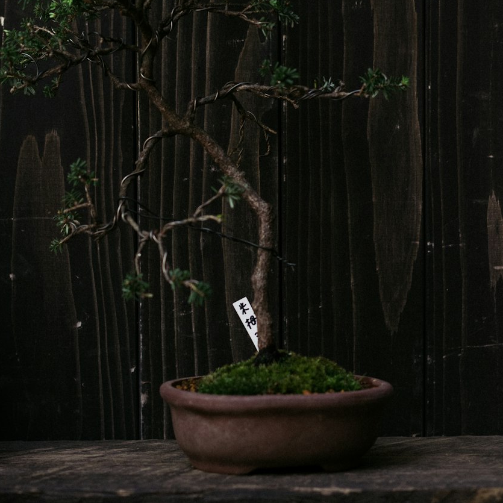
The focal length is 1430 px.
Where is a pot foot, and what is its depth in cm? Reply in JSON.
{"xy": [221, 467], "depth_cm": 122.8}
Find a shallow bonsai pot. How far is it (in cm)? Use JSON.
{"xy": [276, 426], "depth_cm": 120.1}
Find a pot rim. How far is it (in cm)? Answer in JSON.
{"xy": [274, 400], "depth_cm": 119.4}
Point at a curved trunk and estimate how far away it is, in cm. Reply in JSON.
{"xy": [246, 196], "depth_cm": 125.8}
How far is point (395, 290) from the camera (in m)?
1.40
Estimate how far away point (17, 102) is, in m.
1.42
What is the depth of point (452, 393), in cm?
140.5
